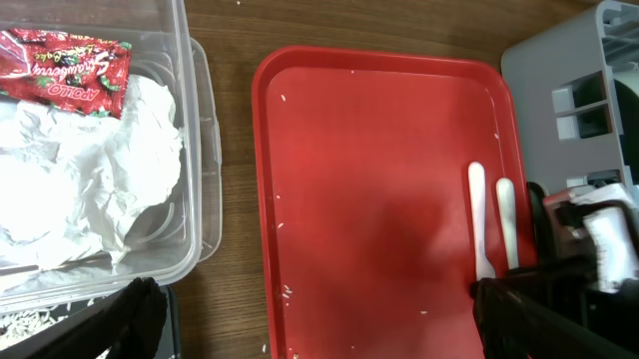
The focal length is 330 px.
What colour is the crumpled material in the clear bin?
White

Is the crumpled napkin at (91, 170) leftward or rightward of the gripper? Tell me briefly.
Left.

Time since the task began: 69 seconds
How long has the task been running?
69 seconds

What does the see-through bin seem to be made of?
It seems to be made of clear plastic.

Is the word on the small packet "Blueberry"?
No, it says "Cranberry".

